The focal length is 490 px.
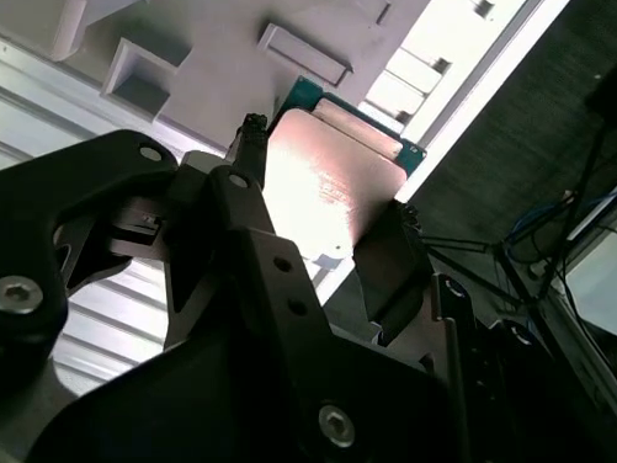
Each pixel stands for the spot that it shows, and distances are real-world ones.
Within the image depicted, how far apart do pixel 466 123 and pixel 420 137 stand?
0.101 feet

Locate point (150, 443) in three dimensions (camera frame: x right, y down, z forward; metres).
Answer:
(-0.019, 0.025, 0.058)

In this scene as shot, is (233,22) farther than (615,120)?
No

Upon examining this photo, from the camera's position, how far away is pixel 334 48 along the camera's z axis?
0.293 meters

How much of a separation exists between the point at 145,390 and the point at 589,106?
1342mm

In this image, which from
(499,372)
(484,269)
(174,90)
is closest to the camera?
(499,372)

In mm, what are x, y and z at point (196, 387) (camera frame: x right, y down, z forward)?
(-16, 22, 67)

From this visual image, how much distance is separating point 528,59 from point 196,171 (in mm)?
1196

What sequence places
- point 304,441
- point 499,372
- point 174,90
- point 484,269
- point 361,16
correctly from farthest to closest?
point 484,269 > point 174,90 > point 361,16 > point 499,372 > point 304,441

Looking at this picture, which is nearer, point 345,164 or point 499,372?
point 499,372

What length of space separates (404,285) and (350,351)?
0.153 ft

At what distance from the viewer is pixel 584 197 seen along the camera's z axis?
1.223 m

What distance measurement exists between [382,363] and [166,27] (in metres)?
0.264

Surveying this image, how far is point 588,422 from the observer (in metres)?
0.094

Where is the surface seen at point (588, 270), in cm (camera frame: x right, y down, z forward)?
(72.4, 10.0, 129.2)

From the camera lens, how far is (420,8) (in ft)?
0.925

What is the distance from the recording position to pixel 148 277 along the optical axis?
0.399 metres

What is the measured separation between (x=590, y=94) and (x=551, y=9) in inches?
40.71

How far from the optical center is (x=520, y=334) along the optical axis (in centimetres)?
11.4

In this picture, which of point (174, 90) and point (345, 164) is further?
point (174, 90)

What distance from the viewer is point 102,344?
0.440 m

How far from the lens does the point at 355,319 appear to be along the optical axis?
5.181 feet

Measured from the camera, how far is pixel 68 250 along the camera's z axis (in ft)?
0.283
